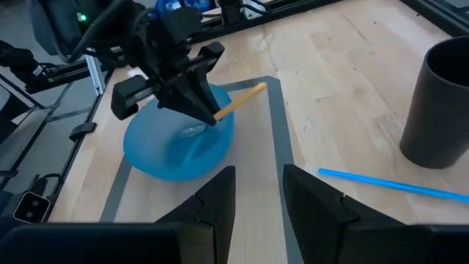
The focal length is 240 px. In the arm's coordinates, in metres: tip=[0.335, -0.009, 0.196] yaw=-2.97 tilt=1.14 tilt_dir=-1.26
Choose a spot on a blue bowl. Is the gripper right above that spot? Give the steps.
Blue bowl: pixel (177, 143)
Going straight down, the gripper lands: below the image
Error right in the image ≈ -0.166 m
Error up in the image ≈ 0.207 m
Image right, in the arm's axes = (cos(yaw), sin(yaw)) = (cos(-2.97), sin(-2.97)) = (-0.985, -0.171)
Image up, in the arm's axes = (-sin(yaw), cos(yaw)) = (0.171, -0.985)
Move = error right · image right + error up · image up = -0.166 · (-0.985, -0.171) + 0.207 · (0.171, -0.985) = (0.199, -0.176) m
Goal = tip + move = (0.335, -0.009) + (0.199, -0.176) = (0.534, -0.185) m
Length of the move = √(0.199² + (-0.176)²) = 0.266 m
Lined up (within 0.02 m)? 0.266 ≥ 0.02, so no
